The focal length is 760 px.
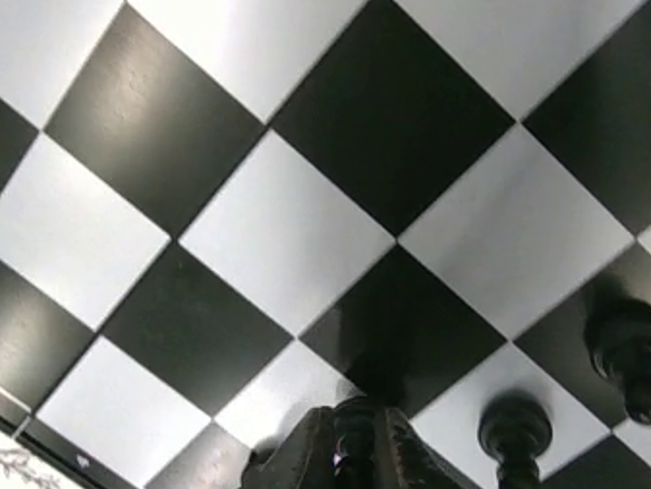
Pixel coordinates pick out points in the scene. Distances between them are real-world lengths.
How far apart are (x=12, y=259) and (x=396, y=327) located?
8.3 cm

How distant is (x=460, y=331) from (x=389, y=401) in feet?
0.08

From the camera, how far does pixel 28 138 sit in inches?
6.01

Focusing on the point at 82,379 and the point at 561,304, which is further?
the point at 82,379

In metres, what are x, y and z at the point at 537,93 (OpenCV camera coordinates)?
(0.037, -0.026, 0.132)

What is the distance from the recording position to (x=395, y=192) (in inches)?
5.65

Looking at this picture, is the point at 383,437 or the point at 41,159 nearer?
the point at 383,437

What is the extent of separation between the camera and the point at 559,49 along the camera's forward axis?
129 mm

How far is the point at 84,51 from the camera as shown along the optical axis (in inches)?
5.66

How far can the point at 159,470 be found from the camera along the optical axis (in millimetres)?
183

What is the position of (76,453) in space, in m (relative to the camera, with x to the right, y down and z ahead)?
(-0.062, 0.052, 0.186)

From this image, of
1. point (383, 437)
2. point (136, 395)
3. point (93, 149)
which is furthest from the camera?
point (136, 395)

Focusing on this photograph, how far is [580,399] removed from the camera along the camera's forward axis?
155mm

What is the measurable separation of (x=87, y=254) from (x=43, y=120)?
1.10 inches

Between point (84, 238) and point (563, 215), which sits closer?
point (563, 215)

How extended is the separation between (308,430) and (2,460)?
0.409 feet

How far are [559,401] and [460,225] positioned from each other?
0.148 ft

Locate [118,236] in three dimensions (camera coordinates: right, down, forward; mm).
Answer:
(-42, -1, 158)

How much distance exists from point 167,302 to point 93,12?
2.28 inches

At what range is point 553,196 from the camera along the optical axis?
0.14 m

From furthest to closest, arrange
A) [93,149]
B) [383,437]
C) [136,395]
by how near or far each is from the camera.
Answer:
1. [136,395]
2. [93,149]
3. [383,437]

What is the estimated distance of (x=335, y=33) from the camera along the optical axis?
135 mm

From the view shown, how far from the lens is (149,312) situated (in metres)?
0.16
